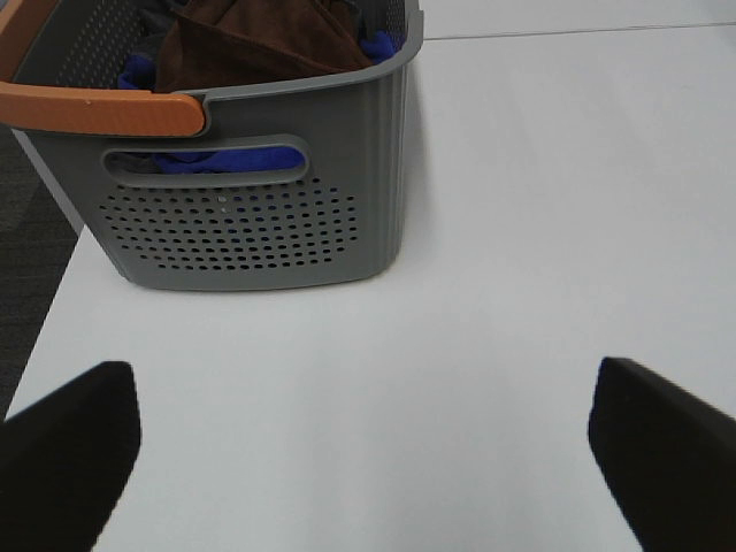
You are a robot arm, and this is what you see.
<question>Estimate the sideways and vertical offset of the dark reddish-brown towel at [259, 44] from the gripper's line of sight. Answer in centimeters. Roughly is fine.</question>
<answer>Aligning the claw with the dark reddish-brown towel at [259, 44] in the gripper's own frame takes 8 cm to the left and 7 cm up.</answer>
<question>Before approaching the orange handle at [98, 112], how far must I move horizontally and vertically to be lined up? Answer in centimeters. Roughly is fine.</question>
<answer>Aiming the tool tip at the orange handle at [98, 112] without moving forward requires 14 cm to the left and 3 cm up.</answer>
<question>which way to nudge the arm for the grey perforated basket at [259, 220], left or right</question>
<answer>To grasp the grey perforated basket at [259, 220], the jaws have to slide left.</answer>
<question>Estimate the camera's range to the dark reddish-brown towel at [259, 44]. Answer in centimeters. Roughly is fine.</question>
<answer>Seen from the camera, the dark reddish-brown towel at [259, 44] lies at a depth of 44 cm.</answer>
